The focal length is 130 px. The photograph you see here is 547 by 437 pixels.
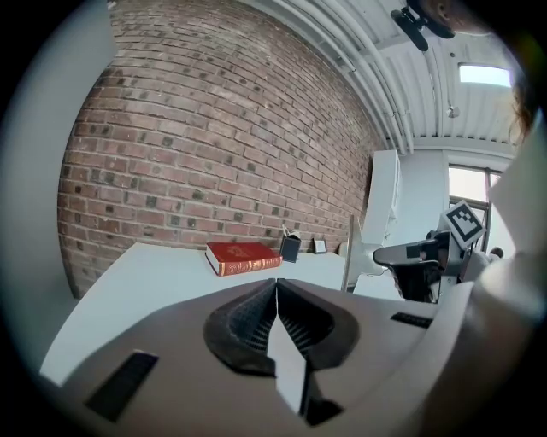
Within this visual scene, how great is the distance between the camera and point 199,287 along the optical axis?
28.3 centimetres

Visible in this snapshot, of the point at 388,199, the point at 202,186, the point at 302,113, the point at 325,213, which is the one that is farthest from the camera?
the point at 388,199

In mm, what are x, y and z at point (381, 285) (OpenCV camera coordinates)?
(542, 341, 488)

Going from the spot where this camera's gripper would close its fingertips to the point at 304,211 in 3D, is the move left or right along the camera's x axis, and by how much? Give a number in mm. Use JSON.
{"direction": "right", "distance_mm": 186}

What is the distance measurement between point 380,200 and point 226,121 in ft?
4.74

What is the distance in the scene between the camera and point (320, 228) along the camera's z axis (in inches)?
35.29

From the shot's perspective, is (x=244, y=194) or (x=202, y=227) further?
(x=244, y=194)

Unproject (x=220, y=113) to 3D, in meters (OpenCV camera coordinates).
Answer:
(-0.223, -0.439, 0.434)

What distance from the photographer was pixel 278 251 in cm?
72.5

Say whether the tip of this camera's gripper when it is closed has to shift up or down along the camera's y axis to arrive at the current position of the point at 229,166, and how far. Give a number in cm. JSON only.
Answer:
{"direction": "up", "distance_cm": 26.9}

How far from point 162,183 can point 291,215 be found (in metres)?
0.63

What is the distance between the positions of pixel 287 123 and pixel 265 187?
38.6 centimetres

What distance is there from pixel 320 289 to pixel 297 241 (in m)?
0.52

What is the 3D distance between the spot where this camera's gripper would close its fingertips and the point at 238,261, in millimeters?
317

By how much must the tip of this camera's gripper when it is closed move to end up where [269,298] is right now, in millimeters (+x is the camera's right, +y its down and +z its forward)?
(-11, 12, -16)

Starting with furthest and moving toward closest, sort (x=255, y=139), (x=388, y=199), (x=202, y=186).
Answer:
(x=388, y=199) → (x=255, y=139) → (x=202, y=186)

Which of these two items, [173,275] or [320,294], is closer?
[320,294]

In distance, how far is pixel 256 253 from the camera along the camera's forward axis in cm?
50.3

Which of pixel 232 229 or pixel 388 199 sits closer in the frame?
pixel 232 229

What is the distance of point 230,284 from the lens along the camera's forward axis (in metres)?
0.33

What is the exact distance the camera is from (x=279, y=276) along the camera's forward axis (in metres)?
0.45

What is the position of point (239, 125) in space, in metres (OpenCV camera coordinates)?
(-0.148, -0.411, 0.488)

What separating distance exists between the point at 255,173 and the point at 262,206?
0.16 m

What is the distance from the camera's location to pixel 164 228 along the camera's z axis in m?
0.41

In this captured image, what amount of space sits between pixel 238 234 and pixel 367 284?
66.0cm

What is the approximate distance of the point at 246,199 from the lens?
57.4 centimetres

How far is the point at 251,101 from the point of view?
48.6 centimetres
